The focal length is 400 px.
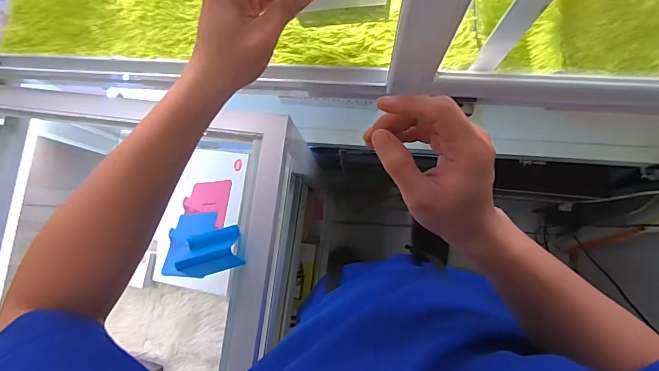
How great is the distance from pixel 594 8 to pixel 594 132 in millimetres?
296

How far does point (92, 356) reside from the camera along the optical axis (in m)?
0.274

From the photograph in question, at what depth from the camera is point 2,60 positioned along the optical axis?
0.463 metres

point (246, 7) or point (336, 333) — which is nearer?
point (246, 7)

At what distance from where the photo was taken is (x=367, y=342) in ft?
1.095

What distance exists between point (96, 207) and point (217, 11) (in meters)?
0.184

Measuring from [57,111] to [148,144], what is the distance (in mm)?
311

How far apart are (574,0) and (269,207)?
0.395 meters

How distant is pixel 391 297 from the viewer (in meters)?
0.429

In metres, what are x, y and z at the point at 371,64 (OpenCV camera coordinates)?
(0.046, -0.135, 0.442)

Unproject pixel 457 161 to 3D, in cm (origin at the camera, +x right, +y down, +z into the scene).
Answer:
(9.1, -1.7, 29.1)

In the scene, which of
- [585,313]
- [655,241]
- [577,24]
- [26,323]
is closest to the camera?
[26,323]

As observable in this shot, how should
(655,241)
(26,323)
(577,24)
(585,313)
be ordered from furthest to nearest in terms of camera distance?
(655,241), (577,24), (585,313), (26,323)

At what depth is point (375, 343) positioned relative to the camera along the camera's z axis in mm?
330

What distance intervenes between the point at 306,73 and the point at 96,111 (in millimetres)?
335

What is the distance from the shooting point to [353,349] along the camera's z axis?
0.322 meters

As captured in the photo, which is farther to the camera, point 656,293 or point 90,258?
point 656,293

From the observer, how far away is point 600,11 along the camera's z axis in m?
0.439

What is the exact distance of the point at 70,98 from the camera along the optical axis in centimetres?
54.1

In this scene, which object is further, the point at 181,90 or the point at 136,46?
the point at 136,46

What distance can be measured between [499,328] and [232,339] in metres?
0.262

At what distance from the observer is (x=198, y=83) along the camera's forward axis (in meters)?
0.324

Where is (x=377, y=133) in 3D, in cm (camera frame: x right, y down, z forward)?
(3.5, -3.9, 30.1)
